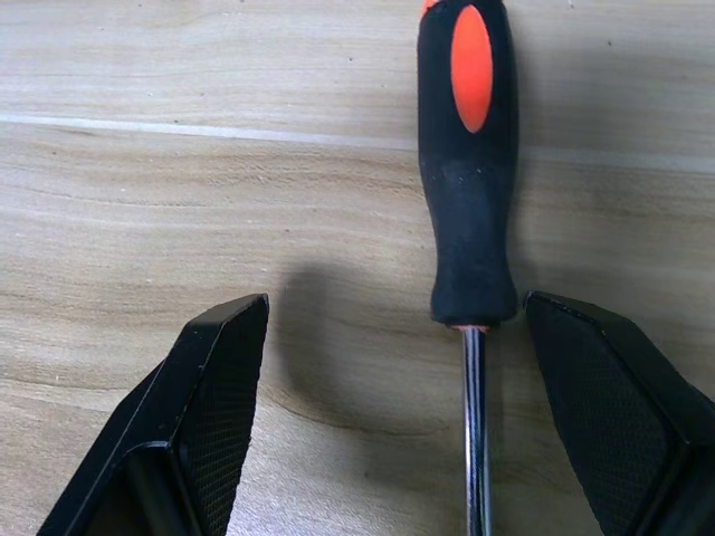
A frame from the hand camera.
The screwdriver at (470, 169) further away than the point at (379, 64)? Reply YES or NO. NO
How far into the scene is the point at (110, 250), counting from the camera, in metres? 0.128
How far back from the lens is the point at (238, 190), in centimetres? 12.9
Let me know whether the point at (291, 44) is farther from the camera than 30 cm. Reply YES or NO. NO
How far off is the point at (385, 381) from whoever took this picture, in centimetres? 10.6
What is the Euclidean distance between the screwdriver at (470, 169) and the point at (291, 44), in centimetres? 8.1
